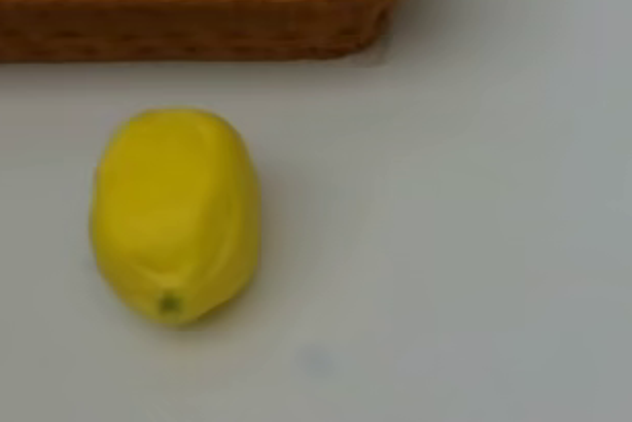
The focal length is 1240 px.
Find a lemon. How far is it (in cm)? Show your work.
Position in the image: (176, 206)
Opposite edges: (174, 110), (174, 324)
Size in pixels = 324 - 110 = 214 px
Physical size ~ 8.0 cm
Distance from the camera = focal length * physical size / size in pixels = 1240 * 8.0 / 214 = 46.4 cm
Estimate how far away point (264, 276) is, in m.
0.463
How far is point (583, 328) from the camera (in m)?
0.439
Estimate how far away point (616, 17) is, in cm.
54.2
